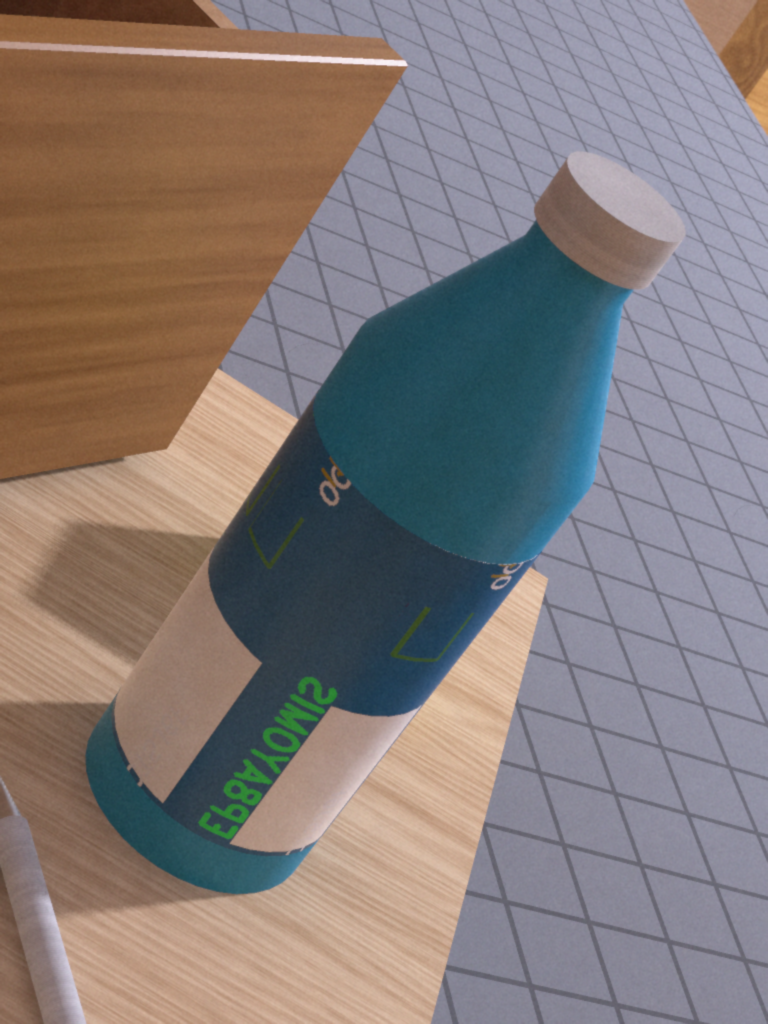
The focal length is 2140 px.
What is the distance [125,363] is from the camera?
59.4cm

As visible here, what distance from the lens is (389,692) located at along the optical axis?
493 millimetres

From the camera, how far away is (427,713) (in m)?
0.631

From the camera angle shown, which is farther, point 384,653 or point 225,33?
point 225,33

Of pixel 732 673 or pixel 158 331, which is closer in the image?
pixel 158 331

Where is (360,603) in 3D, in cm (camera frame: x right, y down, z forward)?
(-0.5, 2.0, 47.6)

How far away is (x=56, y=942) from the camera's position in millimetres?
474

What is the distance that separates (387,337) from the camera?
46.7 cm

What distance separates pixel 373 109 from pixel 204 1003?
0.797 ft

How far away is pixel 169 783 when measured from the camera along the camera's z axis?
51.2cm

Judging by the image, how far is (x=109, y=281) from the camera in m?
0.556

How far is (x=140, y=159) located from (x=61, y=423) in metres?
0.097

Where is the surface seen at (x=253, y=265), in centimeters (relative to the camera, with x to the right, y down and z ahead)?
(-3.7, -6.9, 60.2)

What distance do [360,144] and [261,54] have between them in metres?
0.398

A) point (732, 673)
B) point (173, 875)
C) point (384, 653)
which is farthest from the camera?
point (732, 673)

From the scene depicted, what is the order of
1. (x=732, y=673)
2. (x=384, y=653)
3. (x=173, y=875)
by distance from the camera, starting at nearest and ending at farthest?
(x=384, y=653), (x=173, y=875), (x=732, y=673)

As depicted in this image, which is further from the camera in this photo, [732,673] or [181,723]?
[732,673]

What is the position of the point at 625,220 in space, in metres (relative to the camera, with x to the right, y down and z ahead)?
(0.050, -0.060, 0.442)

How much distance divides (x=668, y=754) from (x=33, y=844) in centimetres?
25.8

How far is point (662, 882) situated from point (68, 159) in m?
0.278

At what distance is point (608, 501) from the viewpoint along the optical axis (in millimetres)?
796

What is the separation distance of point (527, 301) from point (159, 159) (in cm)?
12.3

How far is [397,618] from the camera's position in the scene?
1.566ft
